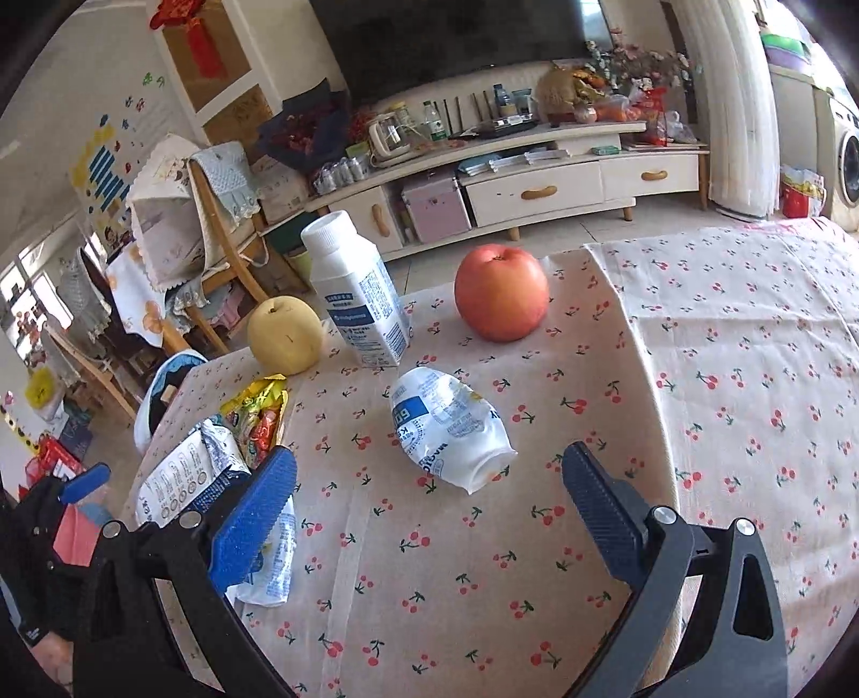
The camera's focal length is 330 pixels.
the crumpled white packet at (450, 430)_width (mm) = 61
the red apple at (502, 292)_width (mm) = 76
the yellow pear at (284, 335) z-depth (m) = 0.29
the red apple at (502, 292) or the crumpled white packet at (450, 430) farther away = red apple
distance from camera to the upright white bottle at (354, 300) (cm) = 24
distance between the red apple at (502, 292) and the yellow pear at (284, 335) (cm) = 20
